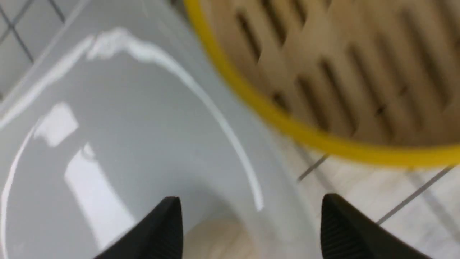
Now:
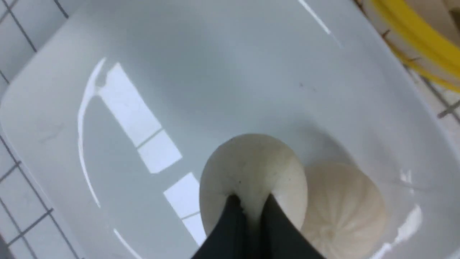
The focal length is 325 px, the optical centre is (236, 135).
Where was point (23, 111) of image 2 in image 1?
out of view
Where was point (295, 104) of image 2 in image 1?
[191, 160]
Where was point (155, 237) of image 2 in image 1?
out of view
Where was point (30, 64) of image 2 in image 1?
out of view
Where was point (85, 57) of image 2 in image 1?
[16, 134]
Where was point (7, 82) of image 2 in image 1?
out of view
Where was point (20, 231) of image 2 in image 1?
out of view
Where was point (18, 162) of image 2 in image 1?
out of view
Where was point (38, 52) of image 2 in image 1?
out of view
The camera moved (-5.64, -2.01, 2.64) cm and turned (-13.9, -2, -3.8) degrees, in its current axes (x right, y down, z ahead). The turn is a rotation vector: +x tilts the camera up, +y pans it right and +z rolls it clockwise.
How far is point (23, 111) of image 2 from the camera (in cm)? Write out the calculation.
Match in image 1: out of view, so can't triangulate
Estimated depth ≈ 24.1 cm
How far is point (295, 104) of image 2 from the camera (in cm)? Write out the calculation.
Match in image 1: (191, 160)
Lens distortion: small
With the camera's turn undone = (191, 160) rotated by (13.9, 2, 3.8) degrees = (203, 78)
Shift in x = 203 − 295 = -92 px
Pixels from centre = 203 − 236 = -33 px
Depth = (focal length × move right − pixels from centre × move ahead) ÷ shift = (325 × (-5.64) − (-33) × 2.64) ÷ (-92) = (-1833 − (-87.12)) ÷ (-92) = -1745.88 ÷ (-92) = 19.0 cm
